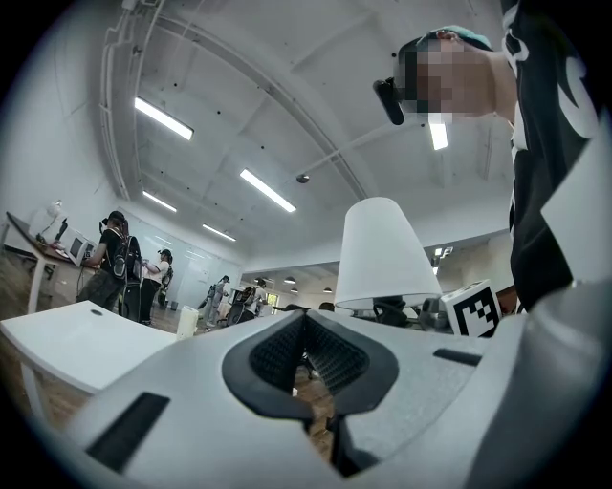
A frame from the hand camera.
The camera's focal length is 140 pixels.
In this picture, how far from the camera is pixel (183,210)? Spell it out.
fourteen feet

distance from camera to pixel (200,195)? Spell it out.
thirteen feet

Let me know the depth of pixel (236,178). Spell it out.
eleven feet

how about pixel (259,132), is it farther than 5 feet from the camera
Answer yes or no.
yes

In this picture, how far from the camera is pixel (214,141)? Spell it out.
eight feet

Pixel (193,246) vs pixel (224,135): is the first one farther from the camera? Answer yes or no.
yes

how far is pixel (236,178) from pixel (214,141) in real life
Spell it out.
three feet

